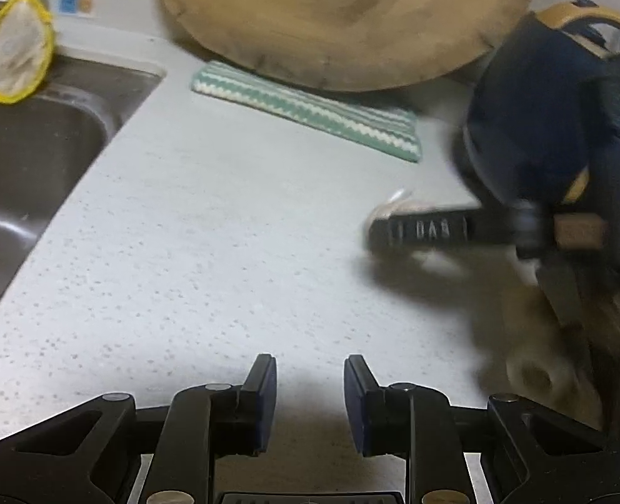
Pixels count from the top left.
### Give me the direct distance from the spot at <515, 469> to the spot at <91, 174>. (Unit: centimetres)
31.8 centimetres

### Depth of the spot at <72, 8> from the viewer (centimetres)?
47.5 centimetres

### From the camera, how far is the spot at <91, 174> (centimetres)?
30.6 centimetres

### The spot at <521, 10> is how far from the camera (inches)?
15.6 inches

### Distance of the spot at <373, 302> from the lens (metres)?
0.300 metres

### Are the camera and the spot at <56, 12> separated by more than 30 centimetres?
yes

